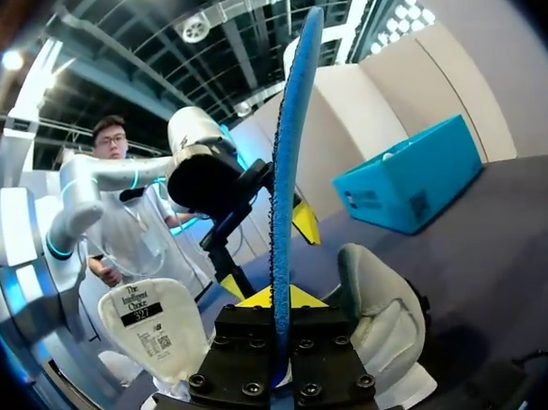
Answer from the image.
The distance between the camera and pixel (212, 73) comes out to 4.313 metres.
The depth of pixel (380, 338) is 0.069 metres.
Measured from the camera, pixel (337, 227) is 0.617 metres away.
Pixel (212, 73) and pixel (248, 69) are 1.013 metres apart.
The real-world distance between pixel (332, 296) and pixel (298, 121) is approximately 0.115 metres.
The Euclidean distance from pixel (380, 338) to pixel (376, 83) measures 2.363 metres.
Measured from the camera, pixel (298, 121) is 0.065 metres away.
The extra depth of pixel (248, 69) over pixel (332, 296) is 4.506 metres.
